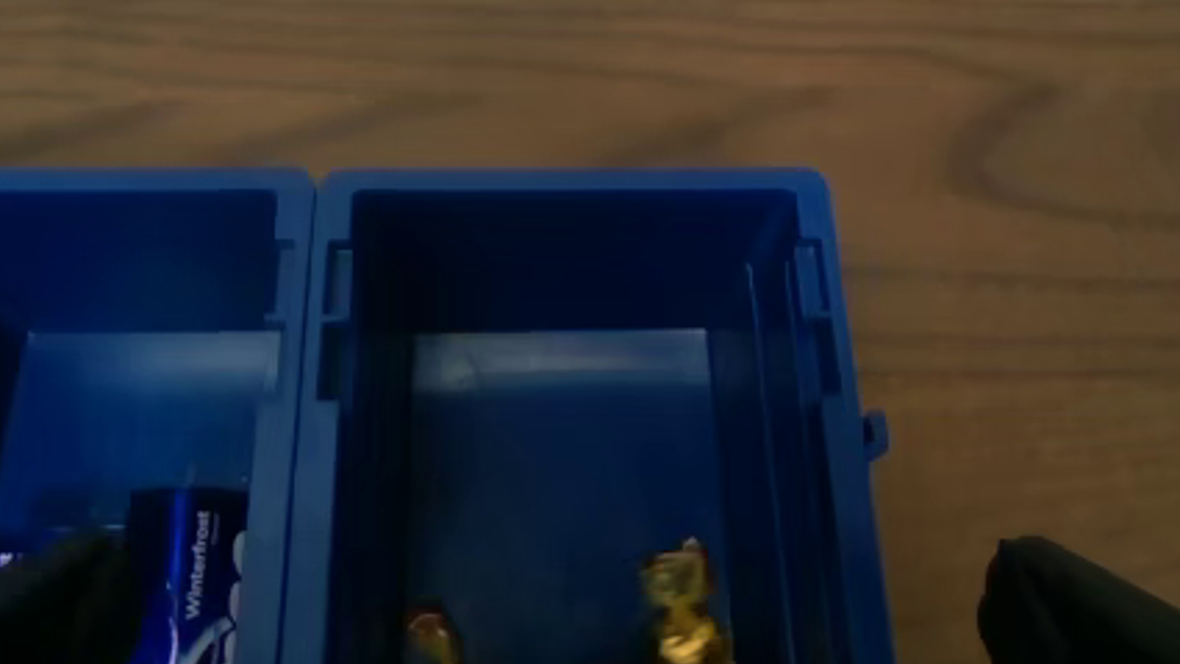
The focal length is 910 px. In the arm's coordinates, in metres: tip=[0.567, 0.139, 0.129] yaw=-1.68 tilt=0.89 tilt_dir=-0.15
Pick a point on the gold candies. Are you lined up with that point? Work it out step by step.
Gold candies: at (692, 657)
Where the gripper would land if it went straight down: (542, 593)
Offset right in the image ≈ 0.035 m
Offset up in the image ≈ -0.012 m
Image right, in the arm's axes = (cos(yaw), sin(yaw)) = (cos(-1.68), sin(-1.68)) = (-0.109, -0.994)
Image up, in the arm's axes = (-sin(yaw), cos(yaw)) = (0.994, -0.109)
Move = offset right × image right + offset up × image up = 0.035 × (-0.109, -0.994) + (-0.012) × (0.994, -0.109) = (-0.016, -0.033) m
Goal = tip + move = (0.567, 0.139) + (-0.016, -0.033) = (0.551, 0.106) m
Length of the move = √((-0.016)² + (-0.033)²) = 0.037 m
Lined up (within 0.02 m)? 0.037 ≥ 0.02, so no
